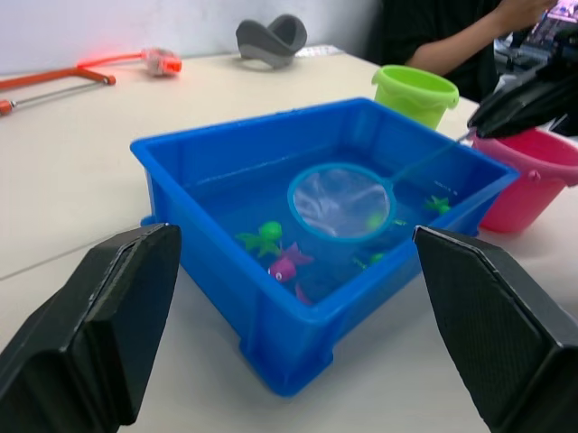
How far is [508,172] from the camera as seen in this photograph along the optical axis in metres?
0.295

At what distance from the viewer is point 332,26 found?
0.849 m

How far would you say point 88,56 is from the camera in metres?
0.564

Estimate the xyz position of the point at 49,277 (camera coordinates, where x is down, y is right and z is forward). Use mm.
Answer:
(42, -165, 243)

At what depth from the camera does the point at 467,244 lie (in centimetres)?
7.6

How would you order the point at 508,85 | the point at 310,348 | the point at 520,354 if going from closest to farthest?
the point at 520,354, the point at 310,348, the point at 508,85

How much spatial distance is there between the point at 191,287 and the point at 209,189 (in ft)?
0.280

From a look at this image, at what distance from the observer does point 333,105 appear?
1.222 feet

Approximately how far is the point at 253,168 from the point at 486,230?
0.818 ft

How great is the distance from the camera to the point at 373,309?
248 mm

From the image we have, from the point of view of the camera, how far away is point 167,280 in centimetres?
8.6

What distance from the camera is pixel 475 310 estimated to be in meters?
0.070

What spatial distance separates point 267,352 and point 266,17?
0.730 meters

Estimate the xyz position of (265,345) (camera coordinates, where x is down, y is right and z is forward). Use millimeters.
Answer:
(72, -13, 197)

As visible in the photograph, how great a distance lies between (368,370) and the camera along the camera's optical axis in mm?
225

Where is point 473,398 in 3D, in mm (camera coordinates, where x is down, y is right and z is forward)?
(36, 36, 69)

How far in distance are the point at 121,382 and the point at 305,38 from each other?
0.772 meters

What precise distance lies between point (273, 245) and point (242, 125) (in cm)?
10.2

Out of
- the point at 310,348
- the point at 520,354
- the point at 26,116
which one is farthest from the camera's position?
the point at 26,116

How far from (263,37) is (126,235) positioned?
67.2cm

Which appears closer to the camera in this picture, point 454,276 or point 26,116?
point 454,276

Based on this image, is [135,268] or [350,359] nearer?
[135,268]
